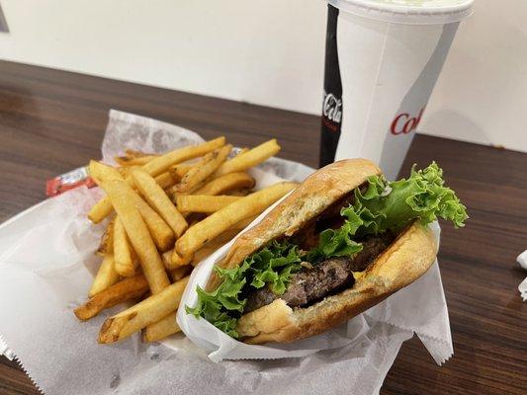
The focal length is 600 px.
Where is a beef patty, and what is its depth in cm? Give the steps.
Location: (323, 277)
Endpoints: (244, 311), (393, 240)
Apparent size = √((393 − 244)² + (311 − 240)²) = 165 px
Physical size ≈ 7.0 cm
Distance from the camera = focal length × physical size / apparent size = 600 × 7.0 / 165 = 25.5 cm
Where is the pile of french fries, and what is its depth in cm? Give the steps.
Location: (167, 228)
Endpoints: (88, 319), (272, 139)
Apparent size = √((272 − 88)² + (319 − 139)²) = 257 px
Physical size ≈ 13.1 cm
Distance from the camera = focal length × physical size / apparent size = 600 × 13.1 / 257 = 30.6 cm
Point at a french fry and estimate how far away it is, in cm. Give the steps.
Location: (157, 170)
Endpoints: (88, 214), (222, 136)
Apparent size = √((222 − 88)² + (214 − 136)²) = 155 px
Physical size ≈ 8.7 cm
Distance from the camera = focal length × physical size / apparent size = 600 × 8.7 / 155 = 33.7 cm
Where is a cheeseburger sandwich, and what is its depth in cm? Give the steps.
Location: (327, 252)
Endpoints: (207, 319), (446, 187)
Apparent size = √((446 − 207)² + (319 − 187)²) = 273 px
Physical size ≈ 12.1 cm
Distance from the camera = focal length × physical size / apparent size = 600 × 12.1 / 273 = 26.6 cm
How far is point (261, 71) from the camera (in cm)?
49.4
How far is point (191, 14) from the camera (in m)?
0.484
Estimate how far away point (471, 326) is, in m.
0.305
